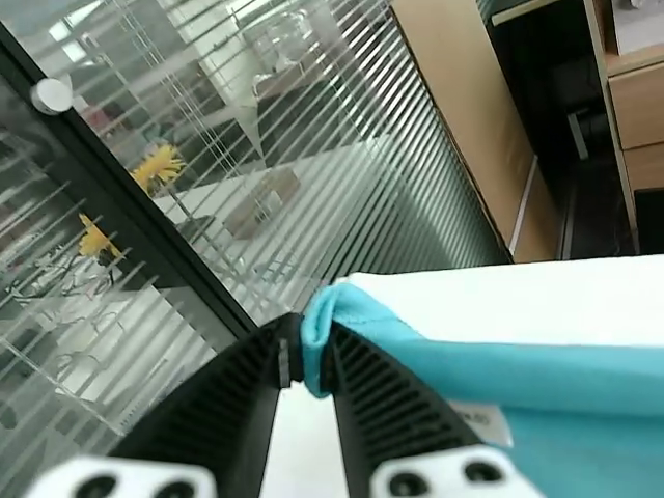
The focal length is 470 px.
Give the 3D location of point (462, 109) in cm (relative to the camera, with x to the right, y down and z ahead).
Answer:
(42.4, -40.0, 141.9)

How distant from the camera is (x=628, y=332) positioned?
0.459 m

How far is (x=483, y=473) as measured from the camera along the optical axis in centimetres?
7.5

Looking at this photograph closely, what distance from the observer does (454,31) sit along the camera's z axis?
4.568 feet

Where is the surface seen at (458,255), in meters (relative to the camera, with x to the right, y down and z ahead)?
(0.419, 0.039, 1.443)

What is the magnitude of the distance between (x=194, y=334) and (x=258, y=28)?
574 mm

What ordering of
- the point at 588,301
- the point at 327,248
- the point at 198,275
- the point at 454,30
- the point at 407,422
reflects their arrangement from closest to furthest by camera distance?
the point at 407,422 < the point at 588,301 < the point at 198,275 < the point at 327,248 < the point at 454,30

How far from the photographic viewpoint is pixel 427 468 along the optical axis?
0.073 m

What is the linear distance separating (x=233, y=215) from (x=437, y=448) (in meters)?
0.754

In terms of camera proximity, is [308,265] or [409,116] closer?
[308,265]

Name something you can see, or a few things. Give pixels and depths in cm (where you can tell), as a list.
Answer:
- teal shirt [520,383]
- blinds [156,157]: 71.1 cm

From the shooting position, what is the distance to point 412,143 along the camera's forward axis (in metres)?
1.284

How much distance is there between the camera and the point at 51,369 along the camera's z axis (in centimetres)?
57.2

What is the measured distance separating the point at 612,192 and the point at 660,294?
57.56 inches

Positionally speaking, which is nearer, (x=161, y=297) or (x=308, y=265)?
(x=161, y=297)

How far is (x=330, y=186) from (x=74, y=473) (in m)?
0.961

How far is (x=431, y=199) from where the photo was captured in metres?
1.341

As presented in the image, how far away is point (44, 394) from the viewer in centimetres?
56.6
